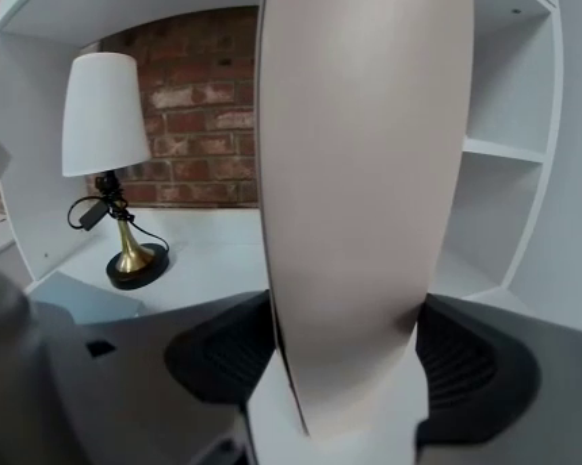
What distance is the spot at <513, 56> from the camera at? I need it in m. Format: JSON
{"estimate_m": 0.123}
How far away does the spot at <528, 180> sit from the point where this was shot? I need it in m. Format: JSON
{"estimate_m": 0.171}
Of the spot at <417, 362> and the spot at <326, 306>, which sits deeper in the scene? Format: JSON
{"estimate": "spot at <417, 362>"}
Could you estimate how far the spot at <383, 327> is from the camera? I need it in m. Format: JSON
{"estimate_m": 0.076}
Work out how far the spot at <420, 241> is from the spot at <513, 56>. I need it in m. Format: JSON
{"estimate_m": 0.424}
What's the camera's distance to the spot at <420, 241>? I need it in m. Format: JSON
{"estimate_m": 0.056}
